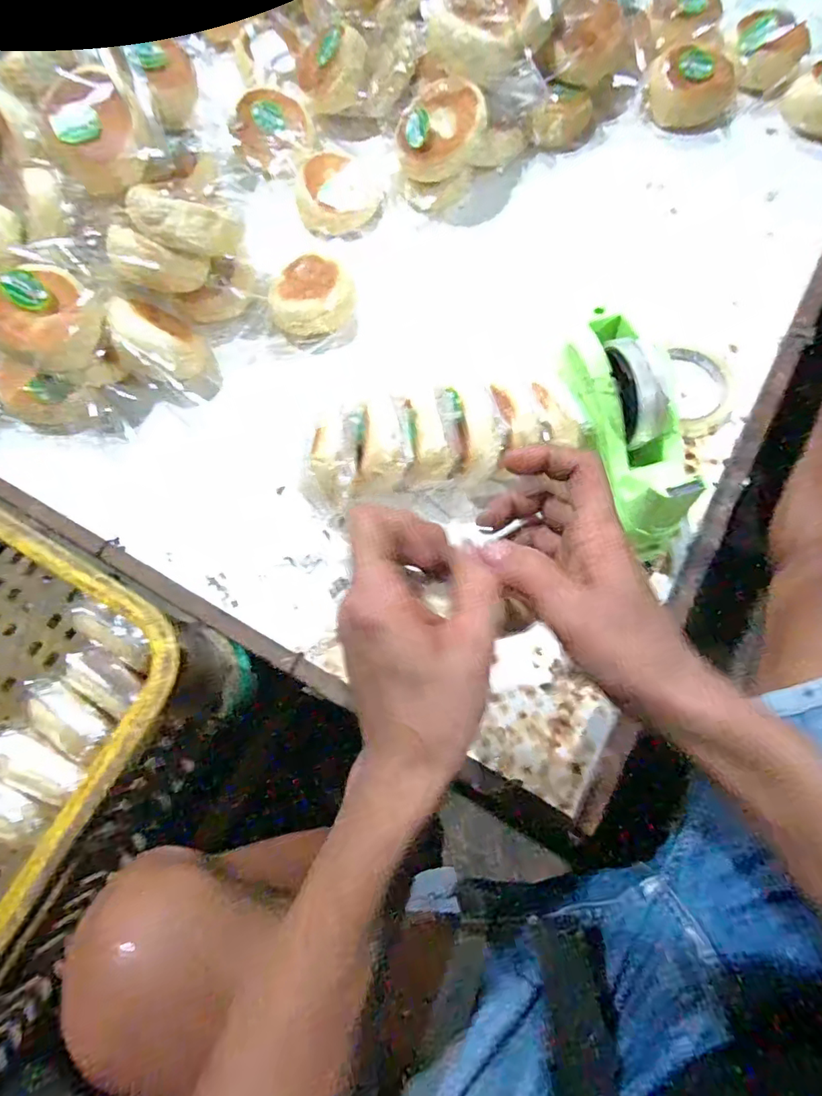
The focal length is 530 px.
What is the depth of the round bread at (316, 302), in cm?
54.4
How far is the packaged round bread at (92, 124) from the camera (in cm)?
48.2
